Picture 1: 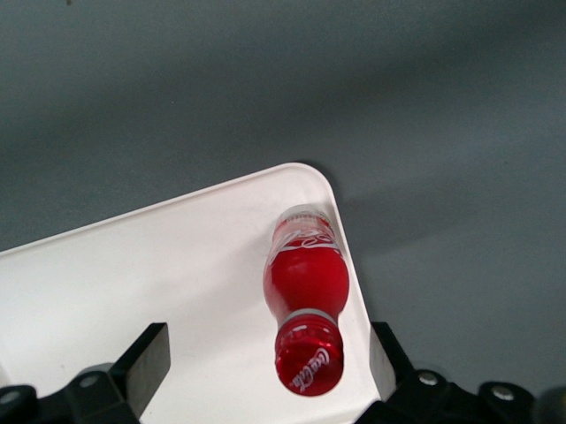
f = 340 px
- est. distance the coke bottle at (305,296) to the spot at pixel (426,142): 19.1 centimetres.
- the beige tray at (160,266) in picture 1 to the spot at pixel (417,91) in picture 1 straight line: 27.4 centimetres.
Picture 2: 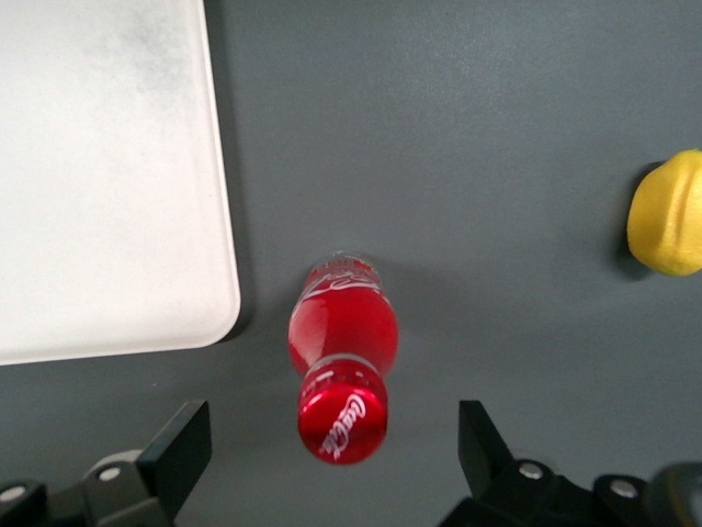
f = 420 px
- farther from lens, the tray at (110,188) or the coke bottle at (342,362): The tray.
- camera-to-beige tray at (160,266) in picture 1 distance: 31.6 centimetres.
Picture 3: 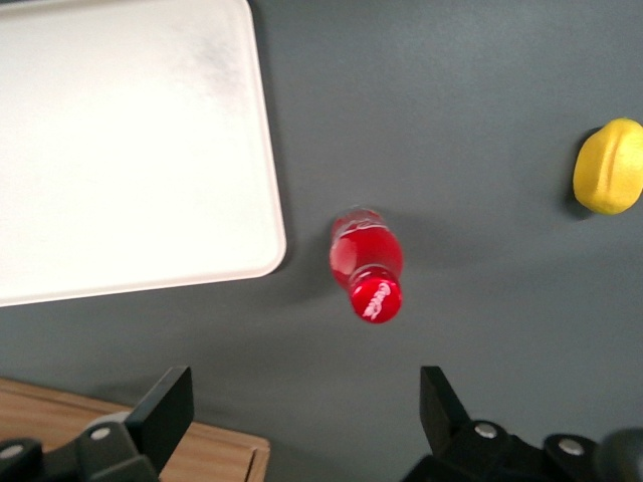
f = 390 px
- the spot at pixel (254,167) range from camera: 36.4 centimetres.
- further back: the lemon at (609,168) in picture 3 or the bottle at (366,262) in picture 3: The lemon.
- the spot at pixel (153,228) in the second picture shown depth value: 28.6 centimetres.
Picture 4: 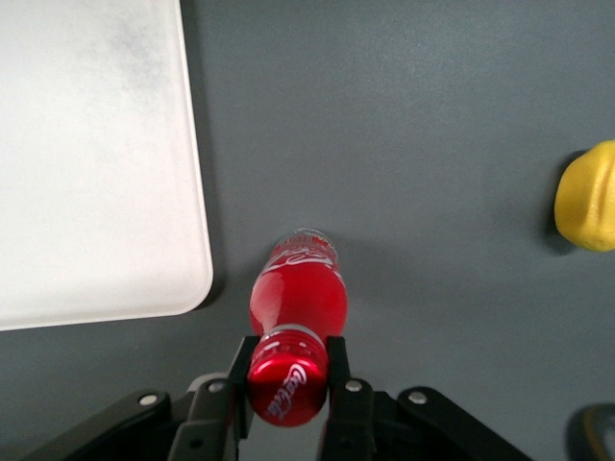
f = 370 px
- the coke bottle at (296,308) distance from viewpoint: 16.0 centimetres.
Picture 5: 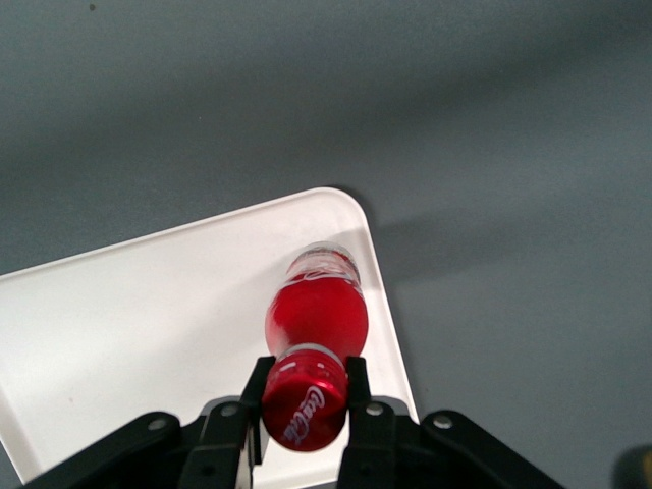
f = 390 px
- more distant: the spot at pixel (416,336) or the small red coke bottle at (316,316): The spot at pixel (416,336).
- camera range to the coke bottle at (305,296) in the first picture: 17.3 centimetres.
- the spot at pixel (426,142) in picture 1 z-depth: 29.1 centimetres.
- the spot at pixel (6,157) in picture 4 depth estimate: 27.4 centimetres.
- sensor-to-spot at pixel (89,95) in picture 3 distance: 35.1 centimetres.
